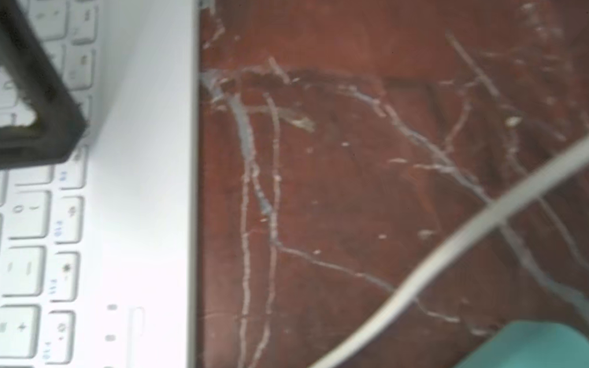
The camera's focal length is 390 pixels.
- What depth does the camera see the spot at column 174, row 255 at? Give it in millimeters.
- Estimated at 110mm.
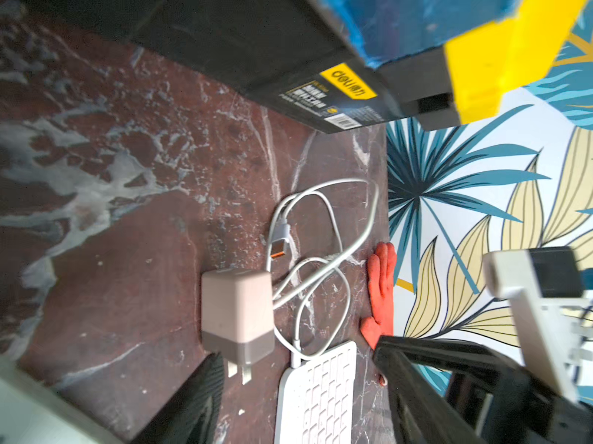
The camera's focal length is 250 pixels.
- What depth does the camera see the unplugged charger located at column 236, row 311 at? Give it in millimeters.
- Estimated at 134mm.
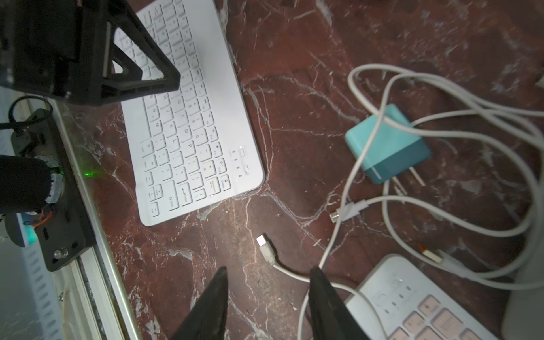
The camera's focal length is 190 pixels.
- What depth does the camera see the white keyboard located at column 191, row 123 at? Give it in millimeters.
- Estimated at 209mm.
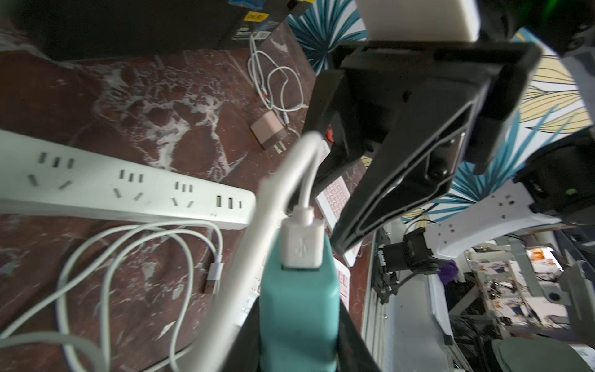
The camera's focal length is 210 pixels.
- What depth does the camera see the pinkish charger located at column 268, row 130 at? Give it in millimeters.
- Estimated at 321mm.
